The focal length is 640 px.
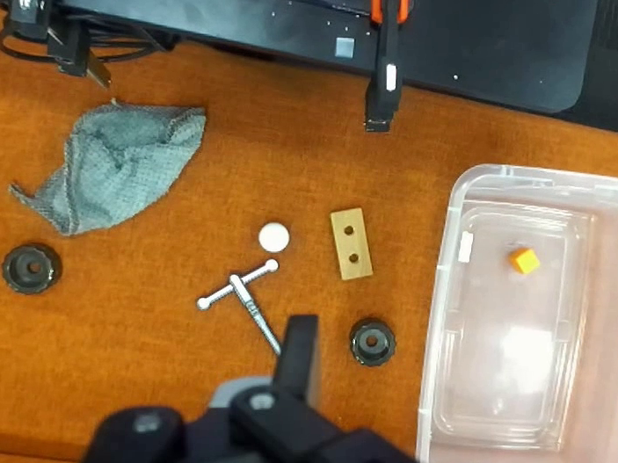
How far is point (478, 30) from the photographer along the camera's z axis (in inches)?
20.68

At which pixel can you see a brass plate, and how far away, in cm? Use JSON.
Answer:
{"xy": [352, 245], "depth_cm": 81.1}

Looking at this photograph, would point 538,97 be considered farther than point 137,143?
No

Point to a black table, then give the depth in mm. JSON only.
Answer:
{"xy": [309, 26], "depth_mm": 515}

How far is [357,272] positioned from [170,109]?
303 millimetres

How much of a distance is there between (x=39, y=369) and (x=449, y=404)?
527mm

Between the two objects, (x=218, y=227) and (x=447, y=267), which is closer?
(x=447, y=267)

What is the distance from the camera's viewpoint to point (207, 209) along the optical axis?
0.822 metres

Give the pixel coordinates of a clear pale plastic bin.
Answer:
(437, 296)

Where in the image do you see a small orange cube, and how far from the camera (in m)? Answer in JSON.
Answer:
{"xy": [523, 261], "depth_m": 0.798}

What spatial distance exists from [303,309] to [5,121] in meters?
0.421

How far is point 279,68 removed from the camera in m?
0.823

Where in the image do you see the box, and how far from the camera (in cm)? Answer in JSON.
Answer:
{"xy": [519, 343], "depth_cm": 83.8}

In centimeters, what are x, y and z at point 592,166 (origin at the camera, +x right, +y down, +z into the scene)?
(38.9, -9.0, 85.3)

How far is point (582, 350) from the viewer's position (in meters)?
0.829

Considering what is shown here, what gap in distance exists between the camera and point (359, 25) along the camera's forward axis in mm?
516

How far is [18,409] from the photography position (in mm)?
839

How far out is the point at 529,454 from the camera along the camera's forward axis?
33.05 inches

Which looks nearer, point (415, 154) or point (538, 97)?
point (538, 97)

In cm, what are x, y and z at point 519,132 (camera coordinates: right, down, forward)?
(28.2, -13.3, 84.3)

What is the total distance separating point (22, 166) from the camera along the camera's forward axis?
82.3 centimetres

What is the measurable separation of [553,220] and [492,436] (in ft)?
1.003
